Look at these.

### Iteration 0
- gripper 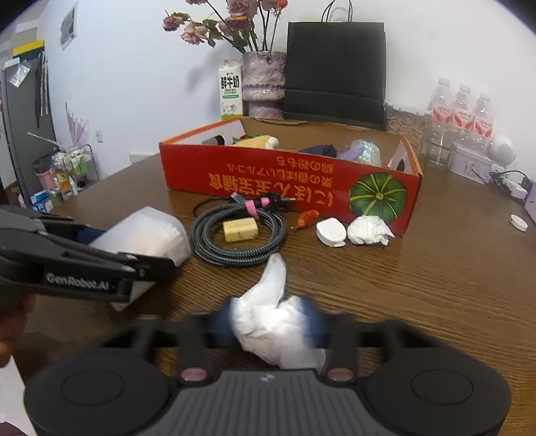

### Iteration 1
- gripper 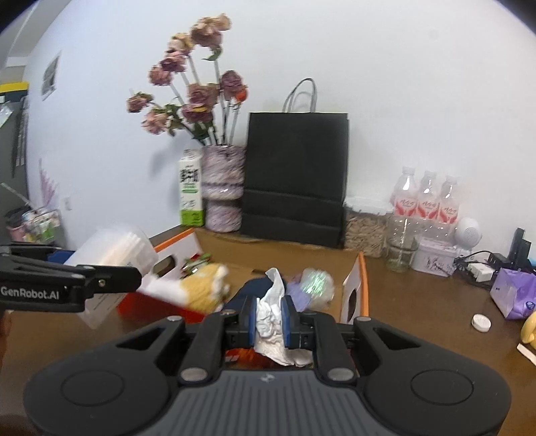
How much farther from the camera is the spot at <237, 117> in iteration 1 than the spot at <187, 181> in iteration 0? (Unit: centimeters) 35.7 centimeters
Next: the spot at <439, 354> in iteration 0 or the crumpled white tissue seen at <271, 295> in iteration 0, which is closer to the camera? the spot at <439, 354> in iteration 0
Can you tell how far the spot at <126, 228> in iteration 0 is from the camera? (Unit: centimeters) 18.8 centimeters
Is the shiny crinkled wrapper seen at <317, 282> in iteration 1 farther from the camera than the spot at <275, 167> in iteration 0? yes
